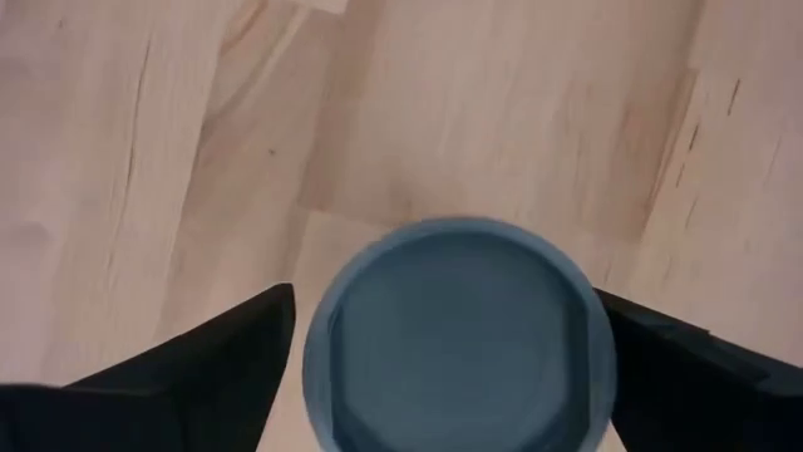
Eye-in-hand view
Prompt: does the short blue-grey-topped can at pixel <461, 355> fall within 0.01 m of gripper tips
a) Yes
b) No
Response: b

